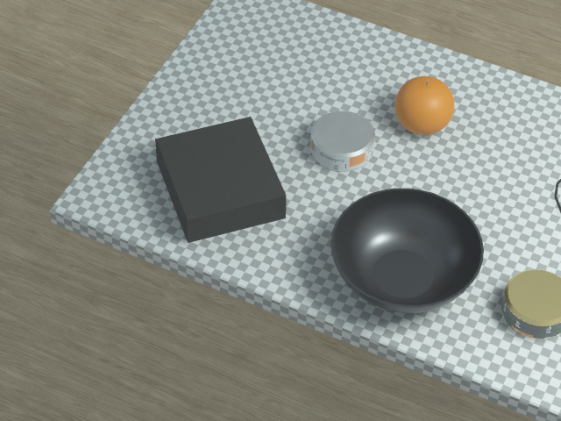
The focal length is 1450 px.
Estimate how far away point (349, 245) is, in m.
1.80
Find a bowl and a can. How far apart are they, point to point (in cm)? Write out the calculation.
Bowl: pixel (407, 249), depth ≈ 182.2 cm
Can: pixel (533, 303), depth ≈ 173.2 cm
Gap in the image plane ≈ 15.6 cm
Depth gap = 182.2 - 173.2 = 9.0 cm
Distance = sqrt(gap in the image plane^2 + depth gap^2) = sqrt(15.6^2 + 9.0^2) = 18.0 cm
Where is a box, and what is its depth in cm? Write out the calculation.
Pixel: (220, 179)
Opposite edges: (169, 191), (271, 165)
Apparent size = sqrt((271 - 169)^2 + (191 - 165)^2) = 105 px
Physical size ≈ 13.6 cm
Depth = focal length * physical size / apparent size = 1450 * 13.6 / 105 = 187.8 cm
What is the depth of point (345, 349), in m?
2.60
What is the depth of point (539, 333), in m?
1.73
